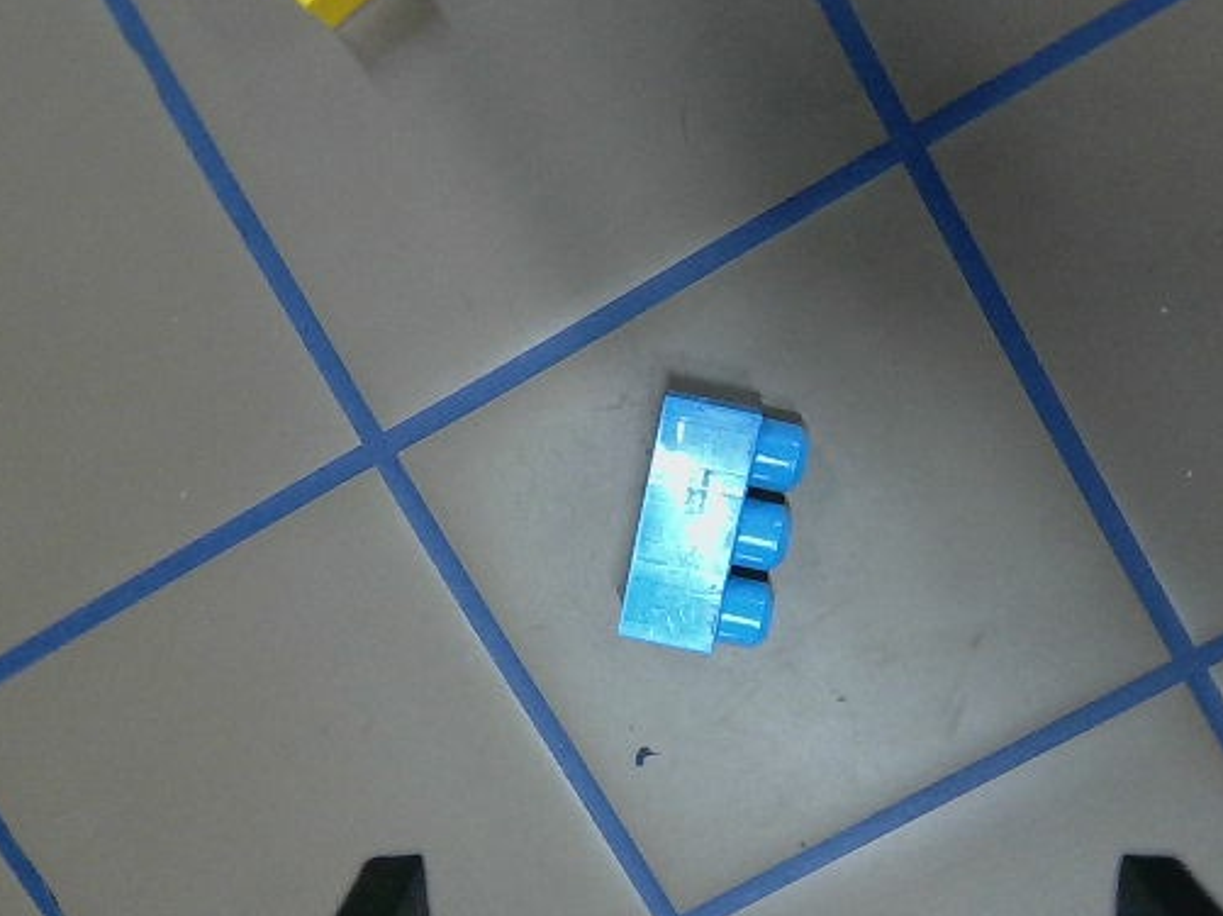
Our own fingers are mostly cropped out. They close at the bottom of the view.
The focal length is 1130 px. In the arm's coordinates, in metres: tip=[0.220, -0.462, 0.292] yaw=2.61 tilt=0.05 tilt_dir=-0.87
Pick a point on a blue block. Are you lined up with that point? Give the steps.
Blue block: pixel (715, 454)
Spot straight below the gripper: (761, 553)
Error right in the image: about -0.017 m
Error up in the image: about 0.039 m
Image right, in the arm's axes = (cos(yaw), sin(yaw)) = (cos(2.61), sin(2.61)) = (-0.862, 0.507)
Image up, in the arm's axes = (-sin(yaw), cos(yaw)) = (-0.507, -0.862)
Move = error right * image right + error up * image up = -0.017 * (-0.862, 0.507) + 0.039 * (-0.507, -0.862) = (-0.005, -0.042) m
Target = tip + move = (0.220, -0.462) + (-0.005, -0.042) = (0.215, -0.504) m
Distance to move = sqrt((-0.005)^2 + (-0.042)^2) = 0.042 m
Lined up (within 0.02 m)? 0.042 >= 0.02, so no
